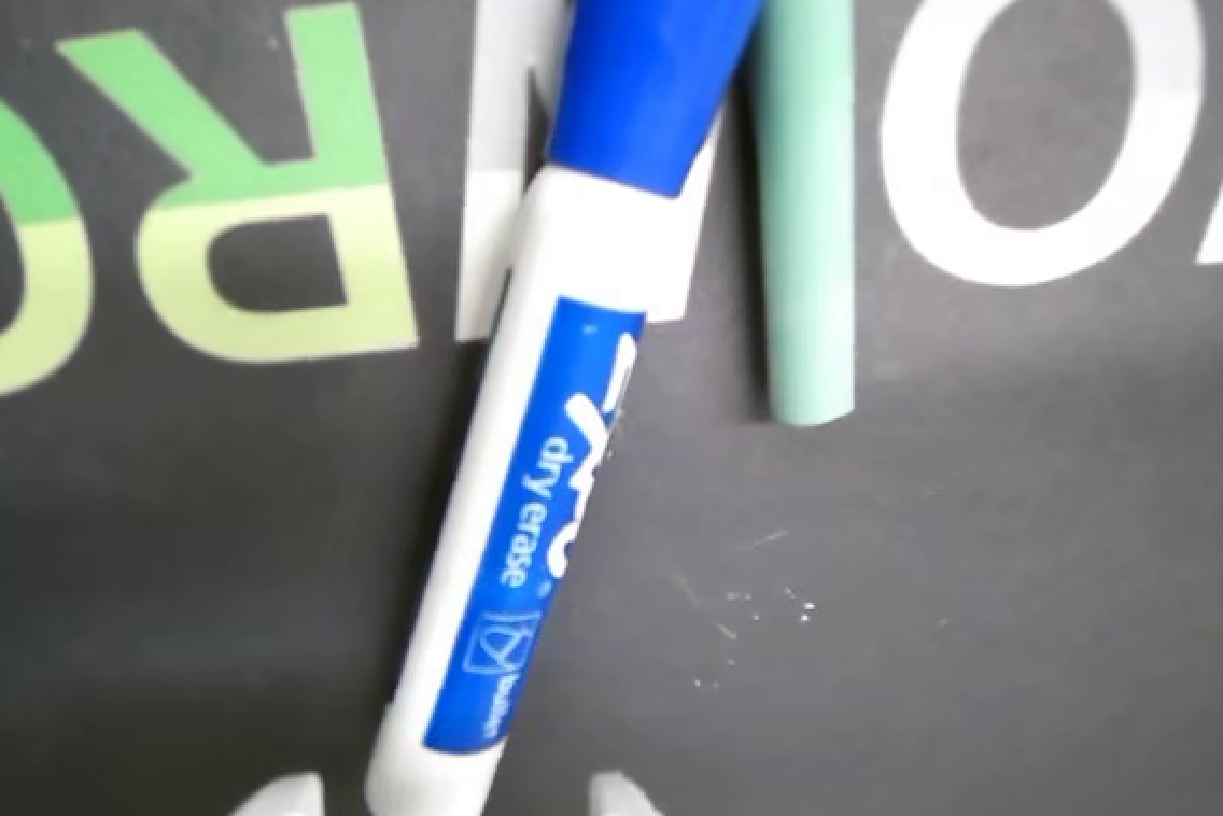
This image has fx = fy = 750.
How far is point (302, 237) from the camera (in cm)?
9.1
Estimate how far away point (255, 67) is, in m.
0.084
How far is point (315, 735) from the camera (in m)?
0.122
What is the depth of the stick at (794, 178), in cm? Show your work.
Real size ≈ 1.0 cm
Edges: (758, 178), (853, 178)
Size in the image = 853 − 758 = 95 px
Depth = focal length × real size ÷ size in the image = 750 × 1.0 ÷ 95 = 7.9 cm
